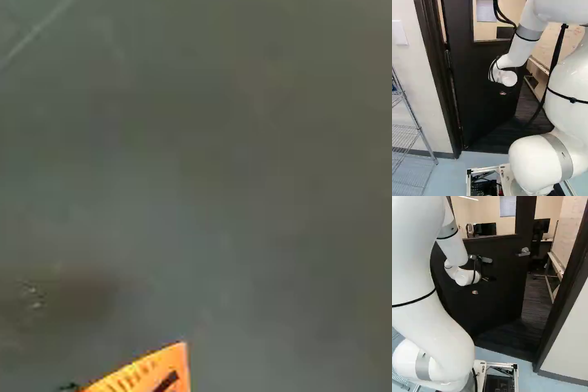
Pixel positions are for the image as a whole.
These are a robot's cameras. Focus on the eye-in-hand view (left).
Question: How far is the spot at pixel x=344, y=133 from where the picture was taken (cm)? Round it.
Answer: Looks like 23cm.

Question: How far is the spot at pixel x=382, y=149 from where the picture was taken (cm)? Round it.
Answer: Looks like 25cm.

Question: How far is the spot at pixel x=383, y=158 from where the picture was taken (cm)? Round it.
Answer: Looks like 25cm.

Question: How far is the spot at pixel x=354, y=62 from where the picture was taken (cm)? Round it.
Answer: Looks like 21cm.

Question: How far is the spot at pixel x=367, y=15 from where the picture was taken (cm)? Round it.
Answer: Looks like 20cm.

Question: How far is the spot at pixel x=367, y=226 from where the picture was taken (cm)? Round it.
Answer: Looks like 27cm.

